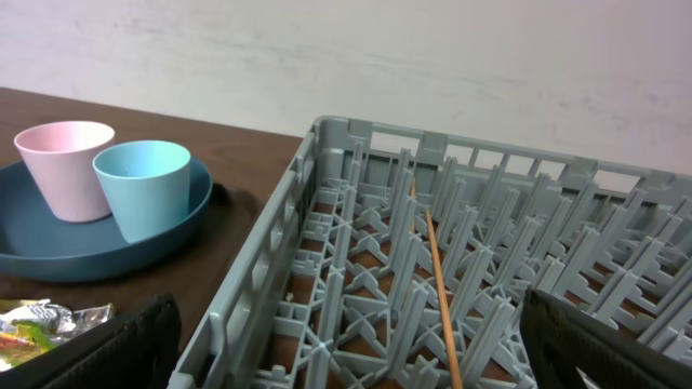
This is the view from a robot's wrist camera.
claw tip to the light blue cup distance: 25.4 cm
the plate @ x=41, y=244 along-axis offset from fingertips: 19.5 cm
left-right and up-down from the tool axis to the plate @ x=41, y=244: Left by 27.6 cm and down by 10.3 cm
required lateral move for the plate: Left
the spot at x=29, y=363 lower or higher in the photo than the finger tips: Lower
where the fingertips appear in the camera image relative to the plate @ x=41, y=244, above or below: Below
